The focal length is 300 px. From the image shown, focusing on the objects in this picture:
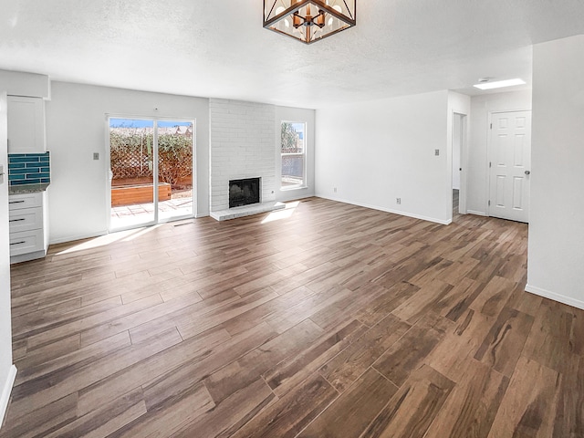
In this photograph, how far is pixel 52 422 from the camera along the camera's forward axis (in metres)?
1.61

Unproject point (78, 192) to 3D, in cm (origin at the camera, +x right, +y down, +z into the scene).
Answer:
(-348, -42, 496)

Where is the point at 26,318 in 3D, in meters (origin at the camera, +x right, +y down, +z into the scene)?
(-2.30, 0.86, 2.63)

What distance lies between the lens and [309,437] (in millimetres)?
1534

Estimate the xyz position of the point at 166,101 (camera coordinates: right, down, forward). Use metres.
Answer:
(-2.36, -2.21, 5.73)

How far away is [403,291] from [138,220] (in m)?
4.99

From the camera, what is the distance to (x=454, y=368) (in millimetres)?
2033

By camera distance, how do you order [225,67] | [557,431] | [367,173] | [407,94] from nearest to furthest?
[557,431] → [225,67] → [407,94] → [367,173]

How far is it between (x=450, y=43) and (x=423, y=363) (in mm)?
3024

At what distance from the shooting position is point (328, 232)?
17.5 ft

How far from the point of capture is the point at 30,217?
4086 mm

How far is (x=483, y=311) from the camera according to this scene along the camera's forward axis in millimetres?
2752

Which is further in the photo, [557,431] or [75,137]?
[75,137]

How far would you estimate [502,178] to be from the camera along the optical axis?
610 centimetres

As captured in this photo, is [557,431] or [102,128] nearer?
[557,431]

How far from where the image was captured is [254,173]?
7188mm

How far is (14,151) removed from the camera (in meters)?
3.99

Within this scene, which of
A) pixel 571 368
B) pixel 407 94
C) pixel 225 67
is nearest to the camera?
pixel 571 368

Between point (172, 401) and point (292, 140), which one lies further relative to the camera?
point (292, 140)

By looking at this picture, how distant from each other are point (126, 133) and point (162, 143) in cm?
66

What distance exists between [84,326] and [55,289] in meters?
1.01

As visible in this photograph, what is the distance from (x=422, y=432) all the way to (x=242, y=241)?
3.69 metres

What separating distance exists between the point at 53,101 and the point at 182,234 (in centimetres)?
273
